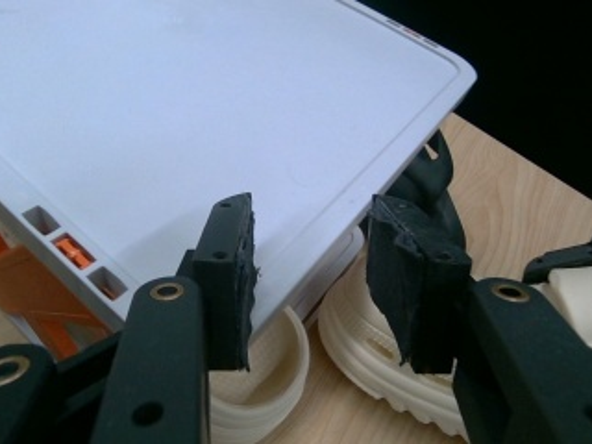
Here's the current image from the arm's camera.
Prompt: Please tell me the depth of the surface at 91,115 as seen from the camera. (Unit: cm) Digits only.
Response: 13.6

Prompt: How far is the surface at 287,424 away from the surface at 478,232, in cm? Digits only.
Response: 28.2

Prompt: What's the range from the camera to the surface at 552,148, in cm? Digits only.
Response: 83.8

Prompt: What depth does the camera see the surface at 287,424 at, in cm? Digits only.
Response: 25.1

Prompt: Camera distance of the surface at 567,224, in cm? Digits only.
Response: 47.6

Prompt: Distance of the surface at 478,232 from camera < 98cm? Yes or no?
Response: yes

